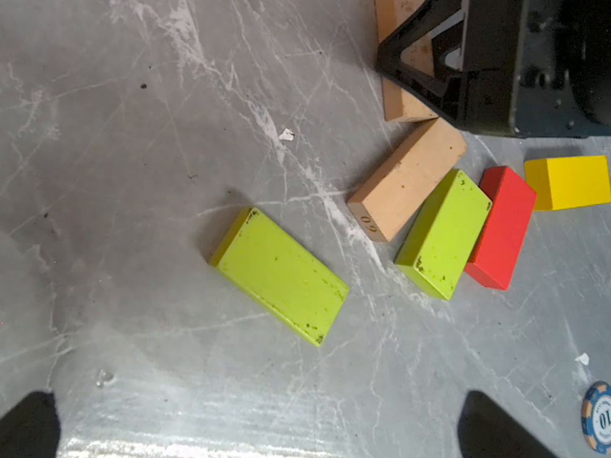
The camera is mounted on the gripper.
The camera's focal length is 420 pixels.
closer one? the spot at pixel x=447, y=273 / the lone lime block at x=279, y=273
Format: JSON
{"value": "lone lime block at x=279, y=273"}
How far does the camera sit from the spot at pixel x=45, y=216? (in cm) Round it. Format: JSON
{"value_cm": 15}
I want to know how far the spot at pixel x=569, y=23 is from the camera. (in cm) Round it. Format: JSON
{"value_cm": 14}
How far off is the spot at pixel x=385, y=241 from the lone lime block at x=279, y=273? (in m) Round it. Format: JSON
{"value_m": 0.06}
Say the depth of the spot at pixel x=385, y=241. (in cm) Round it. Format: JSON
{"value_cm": 22}
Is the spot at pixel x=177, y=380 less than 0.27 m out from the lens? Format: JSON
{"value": true}
